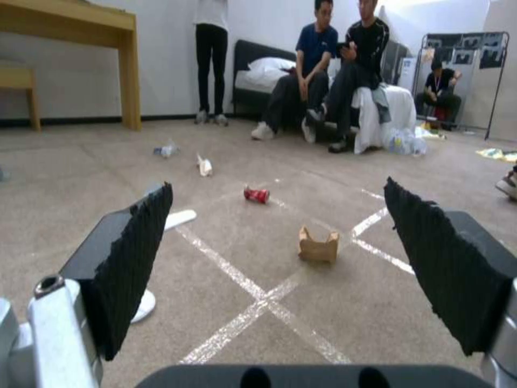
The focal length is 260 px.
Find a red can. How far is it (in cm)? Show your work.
Location: (256, 195)
Edges: (242, 193), (268, 197)
Size in the image = √((268 - 242)² + (197 - 193)²) = 26 px
Real size ≈ 13.8 cm
Depth = focal length × real size / size in the image = 260 × 13.8 / 26 = 138.0 cm
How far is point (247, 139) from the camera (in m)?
2.691
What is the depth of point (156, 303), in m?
0.730
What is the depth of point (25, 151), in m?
1.721
